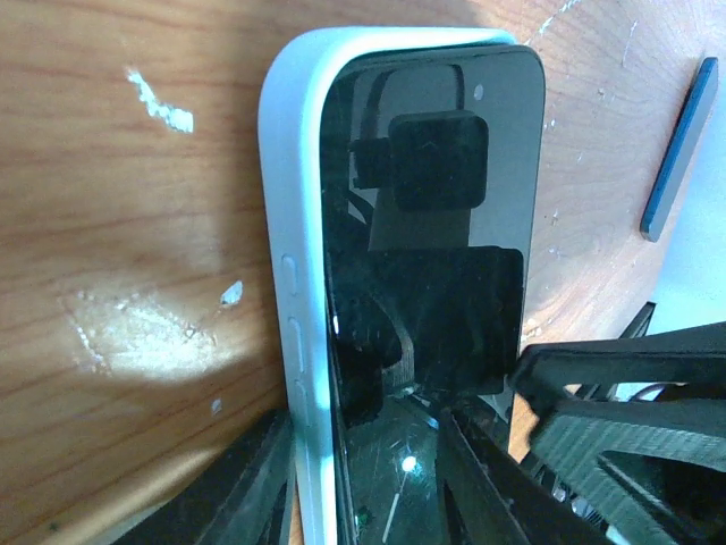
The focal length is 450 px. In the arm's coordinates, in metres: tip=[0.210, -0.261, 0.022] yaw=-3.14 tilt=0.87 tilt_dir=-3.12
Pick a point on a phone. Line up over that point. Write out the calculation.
Phone: pixel (402, 133)
Where the gripper would land: (365, 436)
Offset right in the picture ≈ 0.008 m
Offset up in the picture ≈ 0.062 m
Picture right, in the arm's axes = (cos(yaw), sin(yaw)) = (cos(-3.14), sin(-3.14)) = (-1.000, -0.002)
Picture up, in the arm's axes = (-sin(yaw), cos(yaw)) = (0.002, -1.000)
Move = offset right × picture right + offset up × picture up = 0.008 × (-1.000, -0.002) + 0.062 × (0.002, -1.000) = (-0.008, -0.062) m
Goal = tip + move = (0.210, -0.261) + (-0.008, -0.062) = (0.202, -0.323) m
Distance to move = √((-0.008)² + (-0.062)²) = 0.063 m
Lined up to begin with (within 0.02 m)? 0.063 ≥ 0.02, so no
